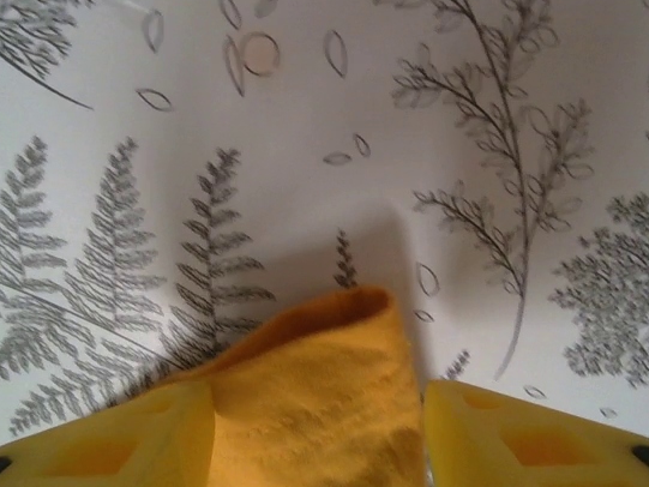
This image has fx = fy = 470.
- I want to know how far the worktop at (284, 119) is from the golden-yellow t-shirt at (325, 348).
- About 4.7 centimetres.
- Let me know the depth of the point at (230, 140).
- About 9.1 centimetres.
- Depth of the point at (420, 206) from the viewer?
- About 9.8 centimetres.
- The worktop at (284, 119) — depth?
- About 9.0 centimetres.
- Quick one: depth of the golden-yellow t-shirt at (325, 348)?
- About 9.6 centimetres.
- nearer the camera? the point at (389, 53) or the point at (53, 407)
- The point at (389, 53).
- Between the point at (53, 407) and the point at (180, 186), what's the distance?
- About 6.7 centimetres.
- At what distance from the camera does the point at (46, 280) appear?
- About 10.0 centimetres.
